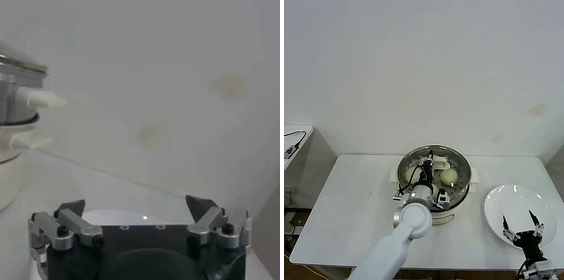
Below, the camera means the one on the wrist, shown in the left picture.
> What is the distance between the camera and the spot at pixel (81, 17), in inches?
24.8 in.
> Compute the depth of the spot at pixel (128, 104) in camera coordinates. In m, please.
0.658 m.
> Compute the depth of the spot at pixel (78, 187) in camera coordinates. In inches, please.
21.3 in.
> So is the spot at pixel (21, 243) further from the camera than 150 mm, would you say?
Yep.
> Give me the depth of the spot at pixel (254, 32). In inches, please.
24.8 in.
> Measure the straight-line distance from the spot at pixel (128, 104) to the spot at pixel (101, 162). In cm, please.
17.2 cm.
